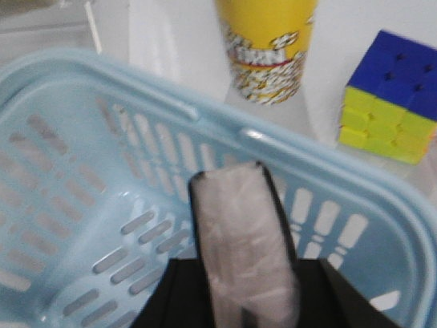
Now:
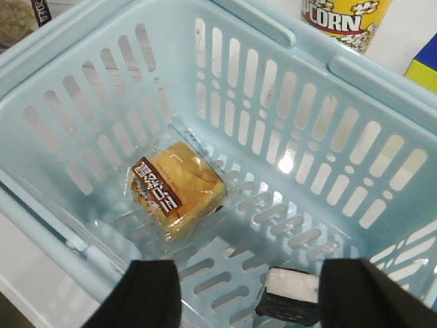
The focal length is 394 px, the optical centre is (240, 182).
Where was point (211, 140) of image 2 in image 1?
[155, 200]
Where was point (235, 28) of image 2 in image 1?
[137, 104]
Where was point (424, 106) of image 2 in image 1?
[348, 174]
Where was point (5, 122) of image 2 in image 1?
out of view
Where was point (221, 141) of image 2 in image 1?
[166, 200]
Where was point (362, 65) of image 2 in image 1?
[273, 135]
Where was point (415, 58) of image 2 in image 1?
[349, 84]
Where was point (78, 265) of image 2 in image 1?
out of view
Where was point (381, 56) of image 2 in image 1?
[322, 72]
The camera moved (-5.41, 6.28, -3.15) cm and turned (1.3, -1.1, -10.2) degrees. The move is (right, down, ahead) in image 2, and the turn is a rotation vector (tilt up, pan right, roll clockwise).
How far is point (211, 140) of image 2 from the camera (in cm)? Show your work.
Same point in image 1: (155, 200)
Lens distortion: small
With the camera's turn undone = (155, 200) rotated by (-1.3, 1.1, 10.2) degrees = (160, 194)
Disparity in y = 194 - 140 = 54 px
Pixels from centre = 194 - 182 = 12 px
Depth = (focal length * move down - pixels from centre * move ahead) / disparity = (394 * 6.28 - 12 * (-3.15)) / 54 = (2474.32 - (-37.8)) / 54 = 2512.12 / 54 = 46.5 cm
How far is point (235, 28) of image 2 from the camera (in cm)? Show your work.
Same point in image 1: (137, 104)
Lens distortion: small
With the camera's turn undone = (137, 104) rotated by (-1.3, 1.1, 10.2) degrees = (160, 97)
Disparity in x = 160 - 235 = -75 px
Pixels from centre = 160 - 240 = -80 px
Depth = (focal length * move right - pixels from centre * move ahead) / disparity = (394 * (-5.41) - (-80) * (-3.15)) / (-75) = (-2131.54 - 252) / (-75) = -2383.54 / (-75) = 31.8 cm
